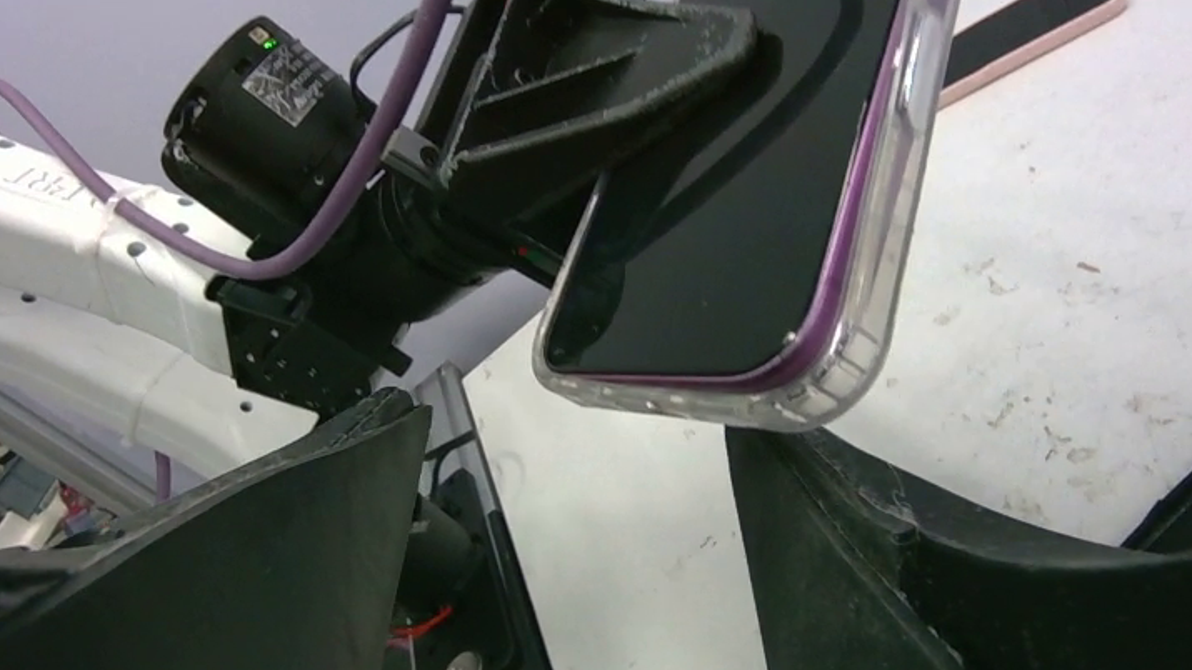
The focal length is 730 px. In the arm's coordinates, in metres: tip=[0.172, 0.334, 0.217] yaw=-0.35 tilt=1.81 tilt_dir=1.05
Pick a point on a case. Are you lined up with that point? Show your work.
Case: pixel (792, 394)
Going straight down, the gripper lands at: (573, 402)
Offset right in the image ≈ 0.045 m
Offset up in the image ≈ -0.042 m
Image right, in the arm's axes = (cos(yaw), sin(yaw)) = (cos(-0.35), sin(-0.35)) = (0.939, -0.343)
Image up, in the arm's axes = (-sin(yaw), cos(yaw)) = (0.343, 0.939)
Move = offset right × image right + offset up × image up = 0.045 × (0.939, -0.343) + (-0.042) × (0.343, 0.939) = (0.028, -0.055) m
New position = tip + move = (0.172, 0.334) + (0.028, -0.055) = (0.200, 0.279) m
Length of the move = √(0.028² + (-0.055)²) = 0.062 m
Lined up (within 0.02 m)? 0.062 ≥ 0.02, so no
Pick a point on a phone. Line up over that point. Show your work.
Phone: pixel (719, 319)
Going straight down, the gripper lands at: (573, 402)
Offset right in the image ≈ 0.040 m
Offset up in the image ≈ -0.028 m (measured in the arm's xy plane; from this camera angle, the point appears above the landing spot)
Image right, in the arm's axes = (cos(yaw), sin(yaw)) = (cos(-0.35), sin(-0.35)) = (0.939, -0.343)
Image up, in the arm's axes = (-sin(yaw), cos(yaw)) = (0.343, 0.939)
Move = offset right × image right + offset up × image up = 0.040 × (0.939, -0.343) + (-0.028) × (0.343, 0.939) = (0.028, -0.040) m
New position = tip + move = (0.172, 0.334) + (0.028, -0.040) = (0.200, 0.294) m
Length of the move = √(0.028² + (-0.040)²) = 0.049 m
Lined up already (within 0.02 m)? 0.049 ≥ 0.02, so no
